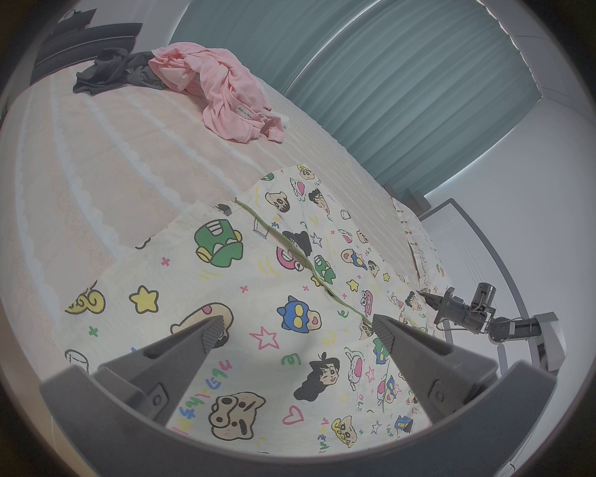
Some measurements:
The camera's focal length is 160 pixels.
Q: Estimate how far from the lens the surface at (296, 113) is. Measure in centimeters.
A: Roughly 77.2 centimeters.
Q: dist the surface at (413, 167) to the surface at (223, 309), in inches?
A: Approximately 70.9 inches.
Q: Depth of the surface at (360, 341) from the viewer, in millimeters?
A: Estimated at 199 millimeters.
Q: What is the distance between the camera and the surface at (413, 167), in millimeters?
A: Estimated at 1261 millimeters.
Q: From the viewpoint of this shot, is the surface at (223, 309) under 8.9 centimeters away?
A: no
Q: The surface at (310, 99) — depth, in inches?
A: About 43.1 inches.
